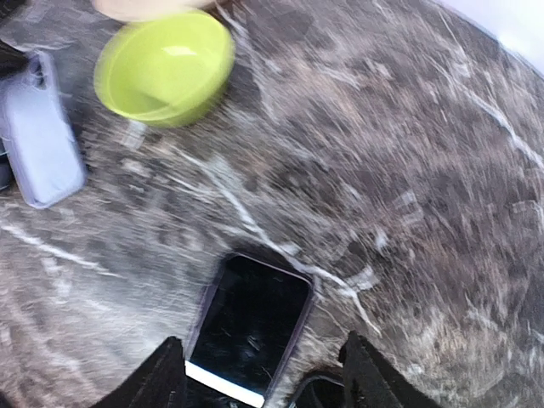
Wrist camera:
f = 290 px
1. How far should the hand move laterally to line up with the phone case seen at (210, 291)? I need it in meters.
It comes to 0.042m left.
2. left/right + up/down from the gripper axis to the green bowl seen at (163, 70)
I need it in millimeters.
Shift 97mm left and 97mm up.
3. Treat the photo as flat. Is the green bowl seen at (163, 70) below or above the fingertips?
In the photo, the green bowl seen at (163, 70) is above the fingertips.
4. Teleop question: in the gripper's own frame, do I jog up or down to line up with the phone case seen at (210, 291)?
Move down.
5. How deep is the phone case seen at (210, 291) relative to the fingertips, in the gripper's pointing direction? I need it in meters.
The phone case seen at (210, 291): 0.104m.
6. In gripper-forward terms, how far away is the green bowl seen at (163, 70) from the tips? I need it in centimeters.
21.7cm ahead.
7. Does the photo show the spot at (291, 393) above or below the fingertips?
In the photo, the spot at (291, 393) is below the fingertips.
